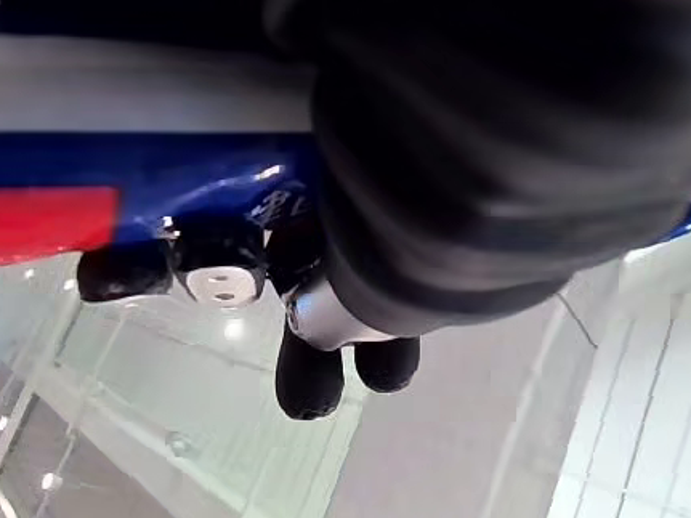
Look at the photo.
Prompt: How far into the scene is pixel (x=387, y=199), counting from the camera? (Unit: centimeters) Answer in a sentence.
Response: It's 7.1 centimeters away.

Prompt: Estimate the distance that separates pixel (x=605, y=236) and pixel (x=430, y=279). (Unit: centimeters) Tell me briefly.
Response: 2.4 centimeters or so.

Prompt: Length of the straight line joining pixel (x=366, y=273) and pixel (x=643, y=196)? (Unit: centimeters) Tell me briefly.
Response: Just about 3.8 centimeters.

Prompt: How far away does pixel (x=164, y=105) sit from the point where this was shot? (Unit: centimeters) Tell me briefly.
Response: Roughly 7.4 centimeters from the viewpoint.

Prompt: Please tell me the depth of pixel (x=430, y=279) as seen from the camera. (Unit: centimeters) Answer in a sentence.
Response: The depth is 7.7 centimeters.

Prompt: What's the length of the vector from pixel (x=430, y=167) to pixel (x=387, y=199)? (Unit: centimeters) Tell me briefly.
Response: About 0.8 centimeters.

